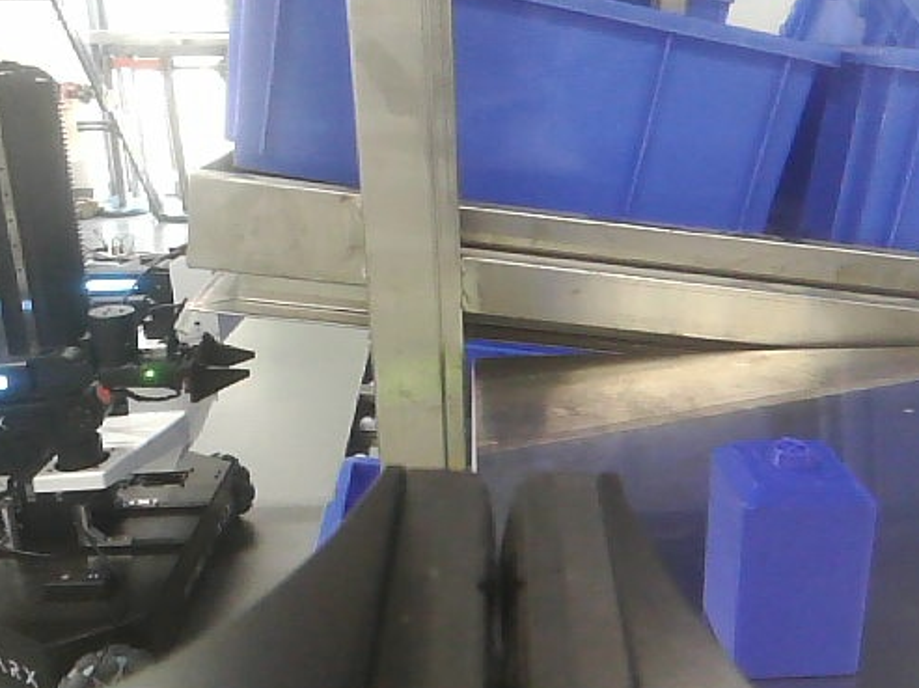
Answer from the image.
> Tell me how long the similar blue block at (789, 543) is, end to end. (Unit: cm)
8.2
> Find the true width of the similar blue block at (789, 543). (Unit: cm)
5.8
